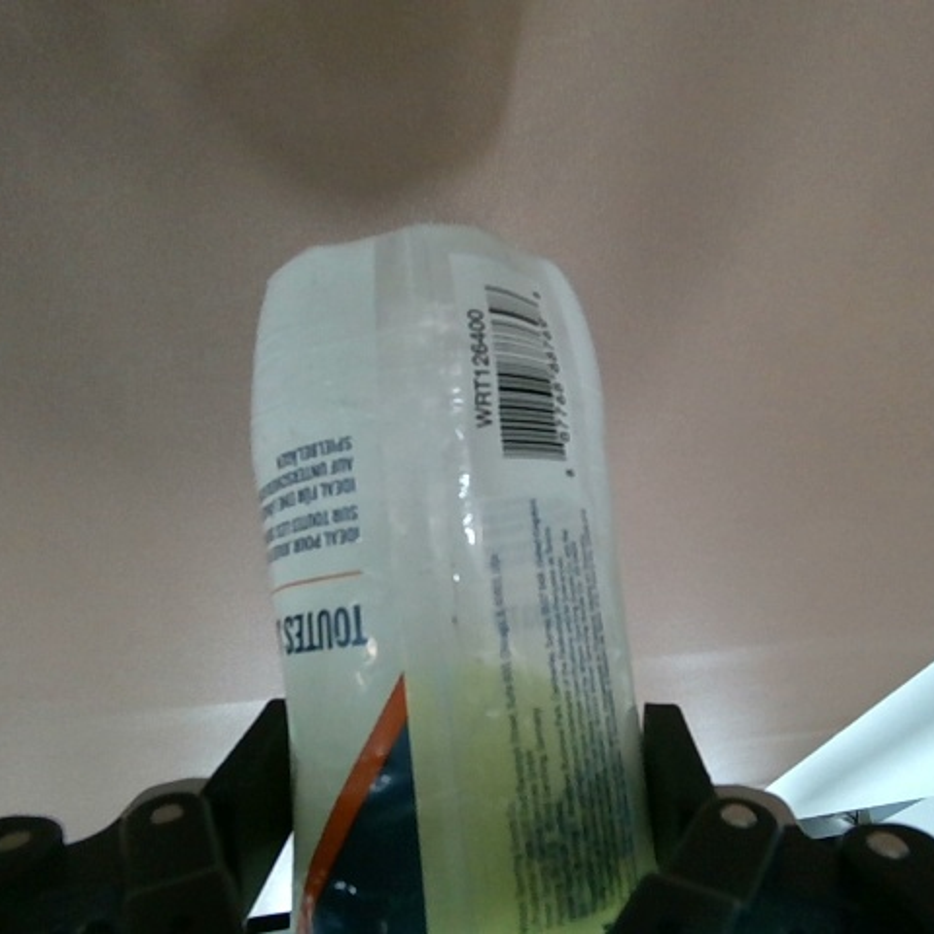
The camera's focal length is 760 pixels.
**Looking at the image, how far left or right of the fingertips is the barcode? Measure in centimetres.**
right: 1.2 centimetres

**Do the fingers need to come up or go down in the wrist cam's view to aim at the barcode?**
up

